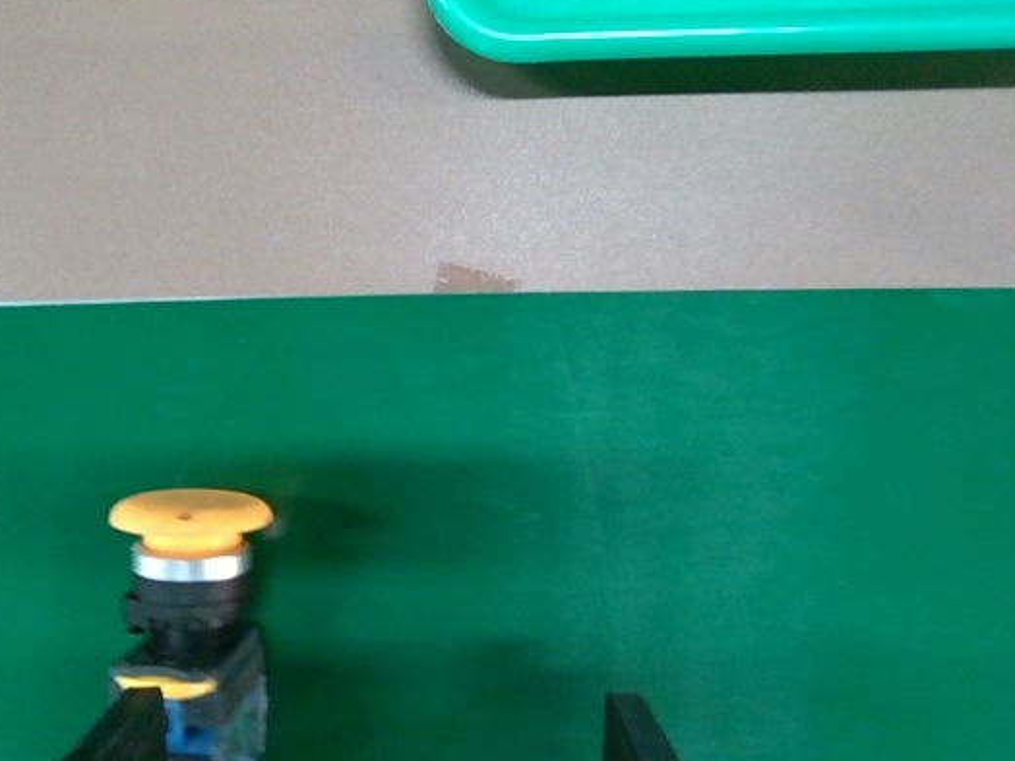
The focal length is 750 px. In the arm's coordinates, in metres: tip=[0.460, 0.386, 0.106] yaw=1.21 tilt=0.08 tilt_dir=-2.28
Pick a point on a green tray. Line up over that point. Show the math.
Green tray: at (506, 14)
Where the gripper would land: (410, 643)
Offset right in the image ≈ 0.029 m
Offset up in the image ≈ 0.190 m
Image right, in the arm's axes = (cos(yaw), sin(yaw)) = (cos(1.21), sin(1.21)) = (0.353, 0.936)
Image up, in the arm's axes = (-sin(yaw), cos(yaw)) = (-0.936, 0.353)
Move = offset right · image right + offset up · image up = 0.029 · (0.353, 0.936) + 0.190 · (-0.936, 0.353) = (-0.168, 0.094) m
Target = tip + move = (0.460, 0.386) + (-0.168, 0.094) = (0.292, 0.480) m
Distance to move = √((-0.168)² + 0.094²) = 0.193 m
Lined up before moving (within 0.02 m)? 0.193 ≥ 0.02, so no
